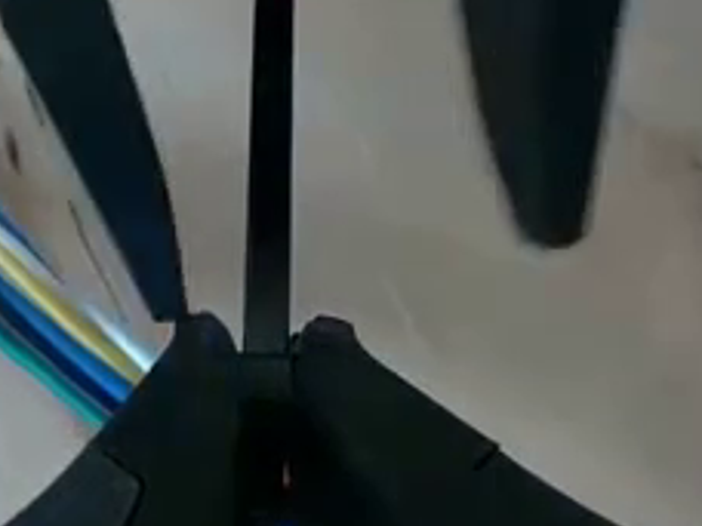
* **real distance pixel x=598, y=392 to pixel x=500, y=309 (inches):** 0.7
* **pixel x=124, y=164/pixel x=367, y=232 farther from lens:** pixel x=367, y=232
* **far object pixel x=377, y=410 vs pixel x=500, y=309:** pixel x=500, y=309
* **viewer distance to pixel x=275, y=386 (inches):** 3.6
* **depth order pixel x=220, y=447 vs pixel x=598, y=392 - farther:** pixel x=598, y=392
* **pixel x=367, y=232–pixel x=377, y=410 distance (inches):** 3.1
